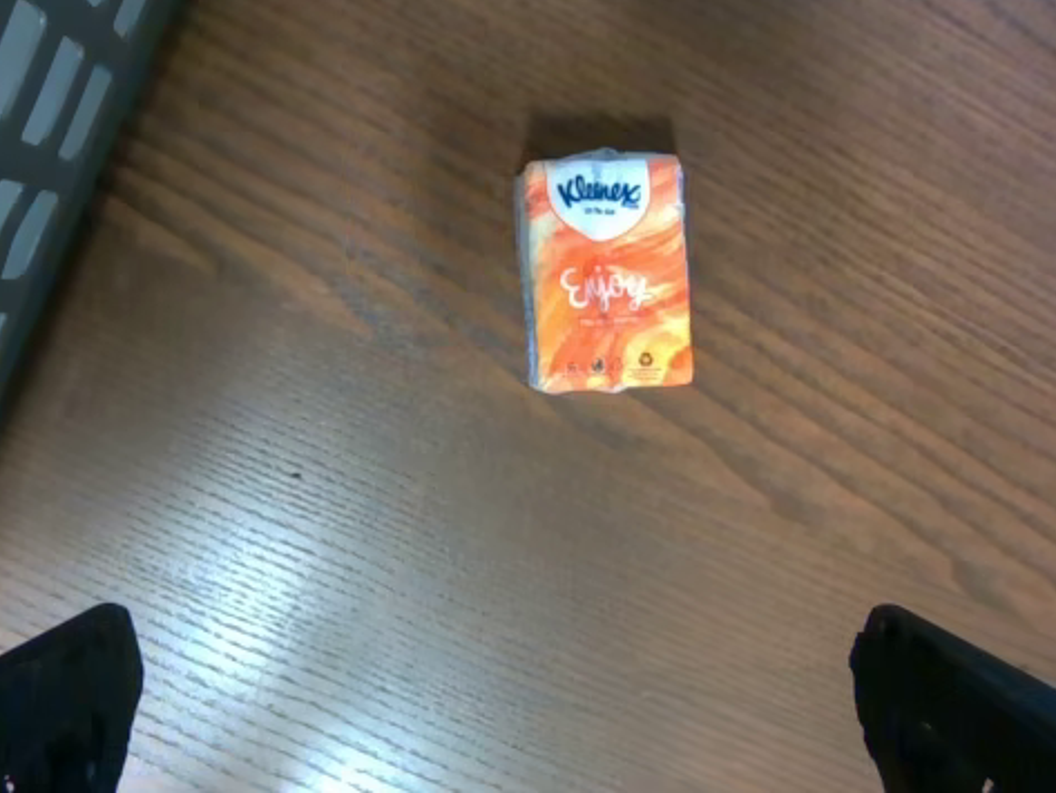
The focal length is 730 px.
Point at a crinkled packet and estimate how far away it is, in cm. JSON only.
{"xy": [601, 197], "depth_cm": 23.1}
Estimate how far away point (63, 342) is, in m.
0.25
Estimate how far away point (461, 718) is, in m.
0.27
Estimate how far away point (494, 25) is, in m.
0.25
